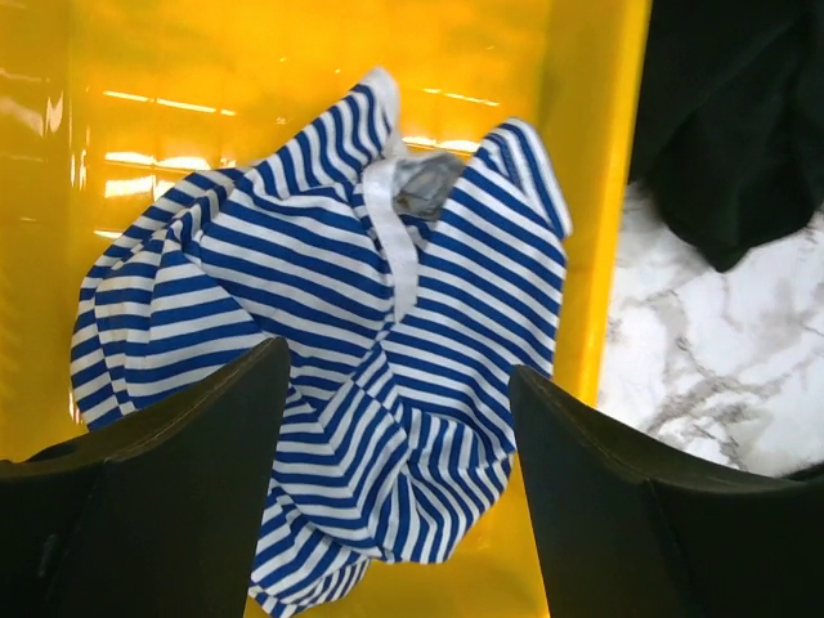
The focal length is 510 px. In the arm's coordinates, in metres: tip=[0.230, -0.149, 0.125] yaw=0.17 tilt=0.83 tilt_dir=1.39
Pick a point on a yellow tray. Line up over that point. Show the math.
Yellow tray: at (143, 143)
Going straight down, the gripper lands at: (354, 351)
Error right in the picture ~ -0.077 m
Error up in the picture ~ 0.086 m
Picture right, in the arm's axes = (cos(yaw), sin(yaw)) = (cos(0.17), sin(0.17)) = (0.986, 0.169)
Picture up, in the arm's axes = (-sin(yaw), cos(yaw)) = (-0.169, 0.986)
Move = error right * picture right + error up * picture up = -0.077 * (0.986, 0.169) + 0.086 * (-0.169, 0.986) = (-0.090, 0.072) m
New position = tip + move = (0.230, -0.149) + (-0.090, 0.072) = (0.140, -0.077) m
Length of the move = sqrt((-0.090)**2 + 0.072**2) = 0.115 m
Lined up before moving (within 0.02 m)? 0.115 >= 0.02, so no
